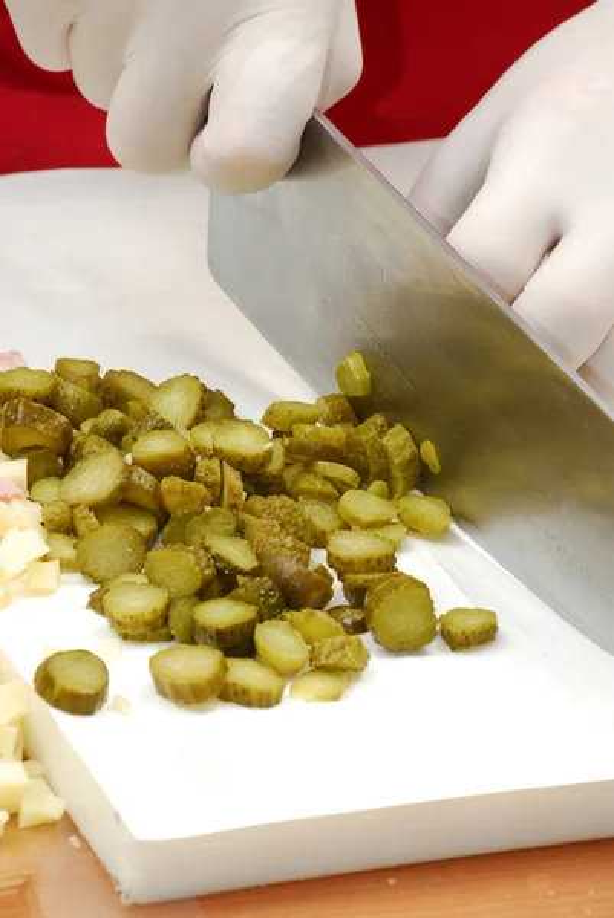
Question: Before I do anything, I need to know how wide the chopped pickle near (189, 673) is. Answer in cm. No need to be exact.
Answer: 2 cm.

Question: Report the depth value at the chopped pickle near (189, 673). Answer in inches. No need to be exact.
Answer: 21 in.

